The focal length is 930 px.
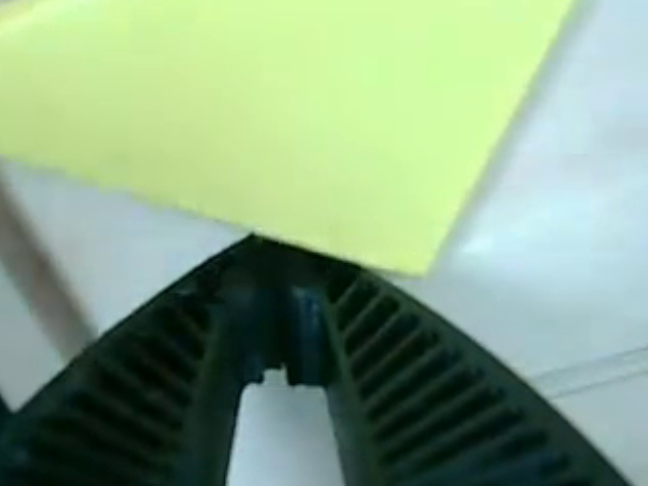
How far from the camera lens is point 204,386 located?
10.4 cm

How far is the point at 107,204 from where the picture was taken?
0.408 ft

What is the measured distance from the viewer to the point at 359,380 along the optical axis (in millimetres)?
105

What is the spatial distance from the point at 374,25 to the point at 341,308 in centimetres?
3.5

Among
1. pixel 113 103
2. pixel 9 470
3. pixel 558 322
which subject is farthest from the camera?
pixel 558 322

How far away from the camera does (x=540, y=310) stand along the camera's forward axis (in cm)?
13.5

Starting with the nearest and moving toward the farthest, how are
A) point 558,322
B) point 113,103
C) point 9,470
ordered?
point 9,470, point 113,103, point 558,322

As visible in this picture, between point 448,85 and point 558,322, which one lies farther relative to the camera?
point 558,322

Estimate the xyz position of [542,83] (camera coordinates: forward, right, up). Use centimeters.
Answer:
(11.7, 2.8, 2.0)

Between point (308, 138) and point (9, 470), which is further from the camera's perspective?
point (308, 138)

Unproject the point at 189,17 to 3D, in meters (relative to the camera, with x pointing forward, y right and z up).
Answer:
(0.108, -0.016, 0.026)

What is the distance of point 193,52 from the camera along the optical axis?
110 mm

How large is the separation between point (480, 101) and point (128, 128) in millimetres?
44

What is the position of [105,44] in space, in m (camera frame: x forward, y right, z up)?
(0.109, -0.026, 0.023)

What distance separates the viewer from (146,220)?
126 mm

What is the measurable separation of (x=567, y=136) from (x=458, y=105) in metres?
0.017

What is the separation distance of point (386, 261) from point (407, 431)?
0.033 metres

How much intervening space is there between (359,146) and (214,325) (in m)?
0.028

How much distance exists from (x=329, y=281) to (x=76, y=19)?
4.5 cm

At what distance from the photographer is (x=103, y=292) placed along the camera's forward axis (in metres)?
0.131

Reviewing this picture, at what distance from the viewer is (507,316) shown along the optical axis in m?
0.135

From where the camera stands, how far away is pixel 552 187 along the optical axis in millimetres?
125

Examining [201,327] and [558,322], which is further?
[558,322]
